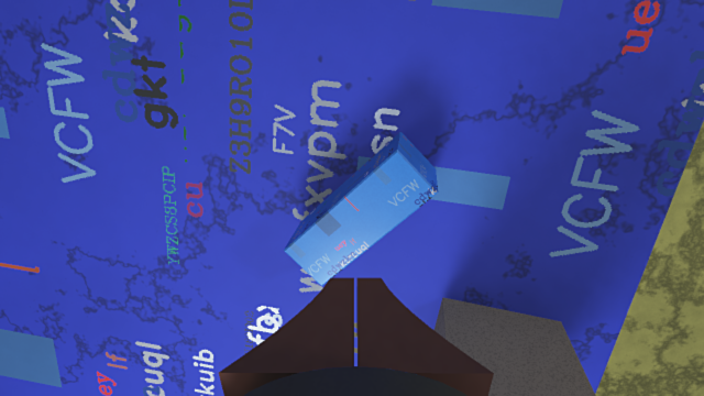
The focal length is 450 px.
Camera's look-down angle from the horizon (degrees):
67
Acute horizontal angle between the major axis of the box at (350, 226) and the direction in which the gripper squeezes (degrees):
44
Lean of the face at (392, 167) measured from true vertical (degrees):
90
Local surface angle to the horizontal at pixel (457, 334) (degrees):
90
